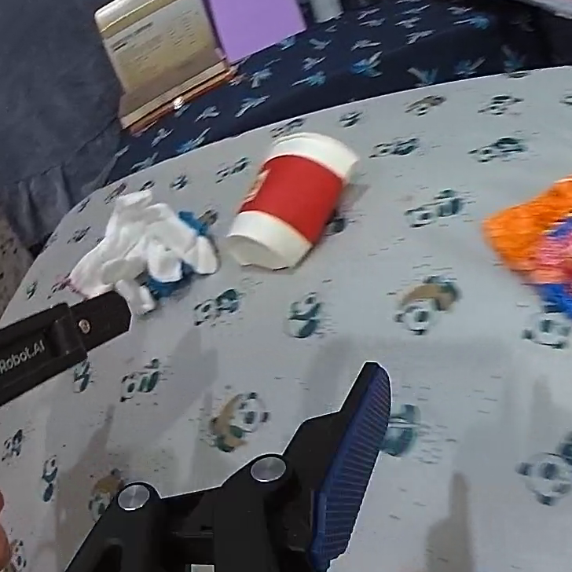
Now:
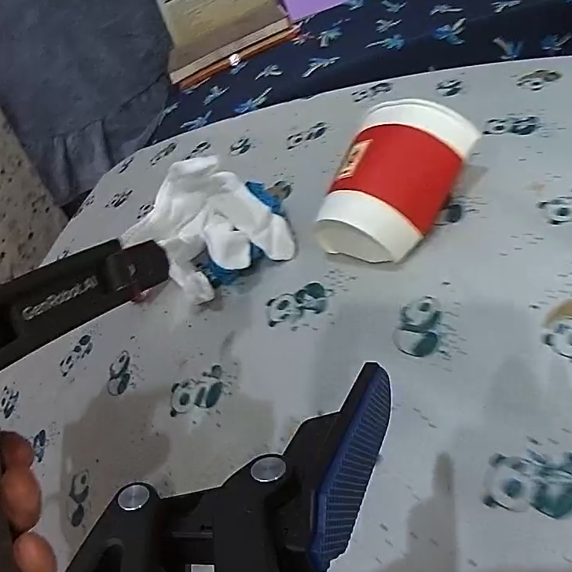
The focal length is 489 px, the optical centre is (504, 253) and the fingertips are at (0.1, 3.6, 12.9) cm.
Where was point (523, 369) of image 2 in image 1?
[378, 343]
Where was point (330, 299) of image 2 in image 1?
[241, 301]
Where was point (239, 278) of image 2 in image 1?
[175, 290]
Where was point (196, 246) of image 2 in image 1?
[138, 265]
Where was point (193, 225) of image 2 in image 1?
[136, 250]
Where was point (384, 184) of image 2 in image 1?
[279, 204]
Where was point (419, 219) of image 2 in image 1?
[308, 231]
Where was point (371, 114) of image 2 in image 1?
[273, 148]
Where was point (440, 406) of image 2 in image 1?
[314, 375]
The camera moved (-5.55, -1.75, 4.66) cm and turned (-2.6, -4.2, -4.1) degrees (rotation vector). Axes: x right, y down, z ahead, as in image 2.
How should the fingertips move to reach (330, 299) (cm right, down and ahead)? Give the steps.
Same point in image 1: (241, 301)
Lens distortion: too large to triangulate
Depth by eye ~ 23.4 cm
Right of the camera ~ -8.8 cm
Down from the camera ~ 2.3 cm
Offset = (right, down, depth) - fingertips = (-8.8, 2.3, 23.4) - (0.1, 3.6, 12.9) = (-8.9, -1.3, 10.5) cm
Is that point where the fingertips would close? no
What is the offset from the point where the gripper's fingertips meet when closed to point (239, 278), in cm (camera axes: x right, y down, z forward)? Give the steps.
Same point in image 1: (175, 290)
Lens distortion: large, but it mostly cancels out here
Without the rotation = (175, 290) rotated by (2.6, 4.2, 4.1) degrees = (224, 245)
Disparity in y = 245 - 278 = -33 px
Pixels from centre = 245 - 253 = -8 px
Depth = (focal length * move down - pixels from centre * move ahead) / disparity = (489 * (-1.75) - (-8) * 4.66) / (-33) = (-855.75 - (-37.28)) / (-33) = -818.47 / (-33) = 24.8 cm
Right of the camera ~ -15.0 cm
Down from the camera ~ 1.4 cm
Offset = (right, down, depth) - fingertips = (-15.0, 1.4, 24.8) - (0.1, 3.6, 12.9) = (-15.1, -2.2, 11.9) cm
Is that point where the fingertips would close? no
